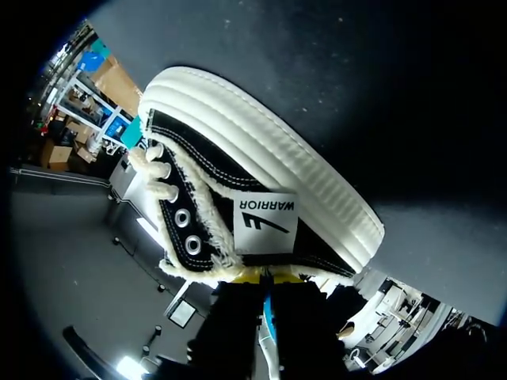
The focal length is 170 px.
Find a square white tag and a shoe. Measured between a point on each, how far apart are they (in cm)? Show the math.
Square white tag: at (264, 215), depth ≈ 9.1 cm
Shoe: at (219, 146), depth ≈ 8.7 cm
Difference across the image ≈ 4.6 cm
Depth difference = 9.1 − 8.7 = 0.4 cm
Total distance = √(difference across the image² + depth difference²) = √(4.6² + 0.4²) = 4.6 cm
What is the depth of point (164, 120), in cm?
9.0
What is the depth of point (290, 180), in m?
0.089
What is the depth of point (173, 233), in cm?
9.3
